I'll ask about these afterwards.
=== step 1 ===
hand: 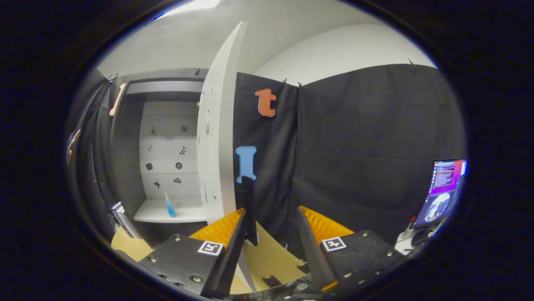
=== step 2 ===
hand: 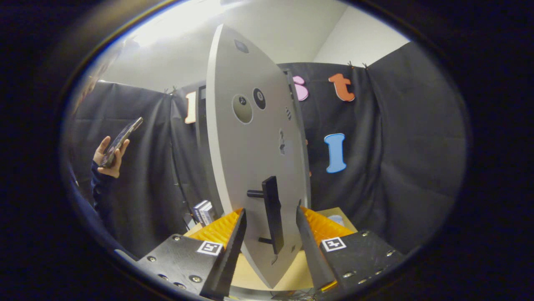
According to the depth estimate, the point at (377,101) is 792 millimeters from the camera.
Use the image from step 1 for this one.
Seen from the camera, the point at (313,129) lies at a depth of 1049 millimeters.
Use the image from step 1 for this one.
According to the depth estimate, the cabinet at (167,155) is 606 millimeters from the camera.
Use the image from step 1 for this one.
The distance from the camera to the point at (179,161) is 642 millimeters.
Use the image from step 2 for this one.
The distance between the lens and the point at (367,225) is 965 millimeters.
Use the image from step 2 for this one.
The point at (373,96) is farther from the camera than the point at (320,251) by 734 millimeters.
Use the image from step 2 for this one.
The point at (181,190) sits 1007 millimeters from the camera.
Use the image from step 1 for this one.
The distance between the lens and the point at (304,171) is 1127 millimeters.
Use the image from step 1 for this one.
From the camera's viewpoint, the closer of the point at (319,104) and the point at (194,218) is the point at (194,218).
